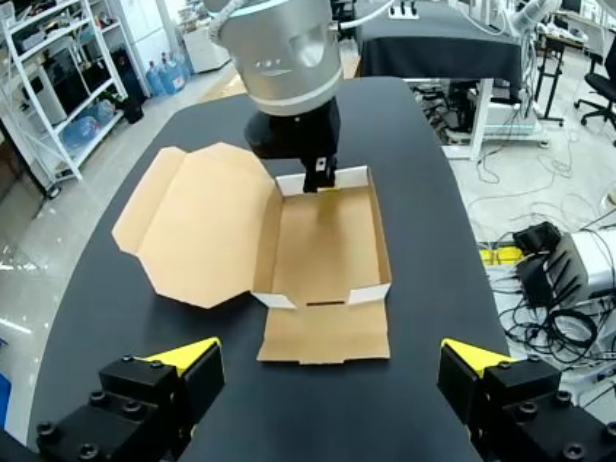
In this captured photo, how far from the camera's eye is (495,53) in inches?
39.81

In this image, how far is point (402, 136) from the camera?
54.1cm

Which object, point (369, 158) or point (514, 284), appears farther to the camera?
point (514, 284)

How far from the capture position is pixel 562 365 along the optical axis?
0.69 m

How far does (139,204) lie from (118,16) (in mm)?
4088

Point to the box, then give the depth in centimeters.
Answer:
[321,244], 40.8 centimeters

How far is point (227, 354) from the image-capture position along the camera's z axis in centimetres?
32.8

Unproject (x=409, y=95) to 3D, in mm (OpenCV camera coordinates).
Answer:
(237, -324, 652)

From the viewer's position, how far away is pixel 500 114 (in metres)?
1.46

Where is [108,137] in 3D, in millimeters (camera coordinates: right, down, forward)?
(-2329, -1075, 2911)

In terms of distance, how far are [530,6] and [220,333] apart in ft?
6.53

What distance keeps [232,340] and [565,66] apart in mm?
4901

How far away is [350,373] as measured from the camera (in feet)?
0.96

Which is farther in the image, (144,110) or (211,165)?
(144,110)

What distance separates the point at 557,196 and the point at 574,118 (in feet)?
4.20

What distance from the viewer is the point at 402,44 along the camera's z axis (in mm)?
1053

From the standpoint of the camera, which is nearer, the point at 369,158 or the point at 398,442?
the point at 398,442

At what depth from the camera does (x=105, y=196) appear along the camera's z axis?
6.811 ft
